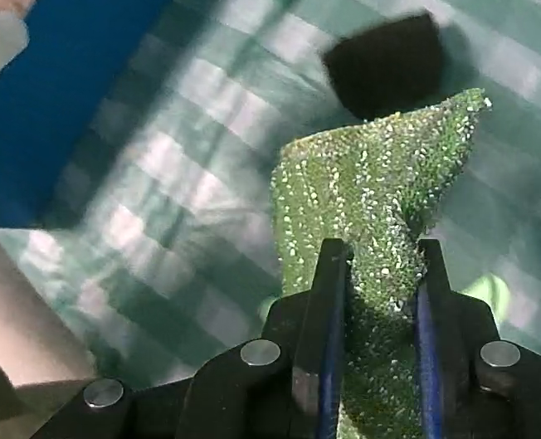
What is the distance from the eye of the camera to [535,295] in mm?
268

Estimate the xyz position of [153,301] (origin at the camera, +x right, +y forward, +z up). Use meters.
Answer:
(-0.083, 0.349, -0.058)

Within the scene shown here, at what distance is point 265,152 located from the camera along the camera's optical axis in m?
0.325

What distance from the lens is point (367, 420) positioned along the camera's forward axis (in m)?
0.114

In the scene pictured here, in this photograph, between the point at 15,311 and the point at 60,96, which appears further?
the point at 15,311

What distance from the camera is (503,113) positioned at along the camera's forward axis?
27.5 cm

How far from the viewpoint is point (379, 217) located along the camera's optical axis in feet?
0.363

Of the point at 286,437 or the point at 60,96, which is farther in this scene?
the point at 60,96

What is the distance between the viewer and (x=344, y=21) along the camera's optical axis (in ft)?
1.016

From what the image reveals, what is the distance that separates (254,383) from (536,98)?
0.268 meters

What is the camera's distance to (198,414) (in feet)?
0.223

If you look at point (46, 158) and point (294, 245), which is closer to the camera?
point (294, 245)

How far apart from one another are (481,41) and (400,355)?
0.242 meters

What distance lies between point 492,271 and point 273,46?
0.199 m

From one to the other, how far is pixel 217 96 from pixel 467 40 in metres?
0.167

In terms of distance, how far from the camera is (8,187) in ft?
1.110

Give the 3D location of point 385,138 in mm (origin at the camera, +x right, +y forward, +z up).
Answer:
(27, 116, 19)

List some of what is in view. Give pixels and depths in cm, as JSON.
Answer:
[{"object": "sparkly green cloth", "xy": [367, 171], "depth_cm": 11.4}]
